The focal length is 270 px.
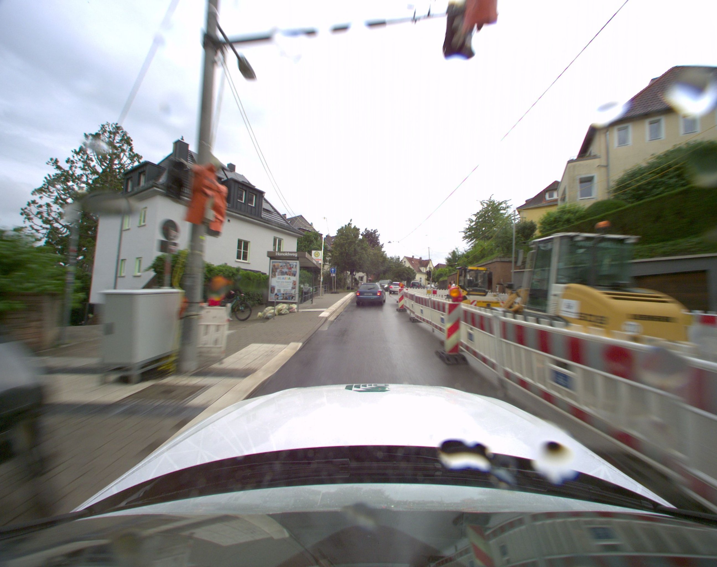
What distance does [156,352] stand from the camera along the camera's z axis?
14.1 feet

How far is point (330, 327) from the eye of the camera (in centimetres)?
907

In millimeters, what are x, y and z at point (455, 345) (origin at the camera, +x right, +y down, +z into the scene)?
(1839, 1253, 5370)

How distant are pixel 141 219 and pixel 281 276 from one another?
438 inches

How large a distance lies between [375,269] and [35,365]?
48.6 m

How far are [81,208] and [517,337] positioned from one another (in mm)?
9093

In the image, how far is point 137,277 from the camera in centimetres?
1567

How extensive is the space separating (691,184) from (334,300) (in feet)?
53.3

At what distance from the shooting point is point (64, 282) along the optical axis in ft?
20.1

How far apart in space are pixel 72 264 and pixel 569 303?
33.4 feet

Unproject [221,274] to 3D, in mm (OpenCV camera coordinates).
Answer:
(-6250, -315, 11822)

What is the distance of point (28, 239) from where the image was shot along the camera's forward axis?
214 inches

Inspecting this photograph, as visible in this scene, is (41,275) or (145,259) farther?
(145,259)

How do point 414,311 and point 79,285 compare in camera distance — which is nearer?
point 79,285

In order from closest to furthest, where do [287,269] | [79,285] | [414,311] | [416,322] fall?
1. [79,285]
2. [416,322]
3. [414,311]
4. [287,269]

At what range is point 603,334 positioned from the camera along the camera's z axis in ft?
13.4

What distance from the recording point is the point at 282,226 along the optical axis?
22.5 m

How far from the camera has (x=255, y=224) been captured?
20.8 meters

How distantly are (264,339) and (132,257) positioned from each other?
15.0 metres

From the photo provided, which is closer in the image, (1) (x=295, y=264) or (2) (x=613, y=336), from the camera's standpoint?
(2) (x=613, y=336)

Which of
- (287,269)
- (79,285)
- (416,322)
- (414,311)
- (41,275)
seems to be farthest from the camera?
(287,269)

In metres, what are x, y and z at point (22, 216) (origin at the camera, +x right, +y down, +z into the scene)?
(-45.65, -8.62, 35.92)

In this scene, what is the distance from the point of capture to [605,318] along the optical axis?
4.08m
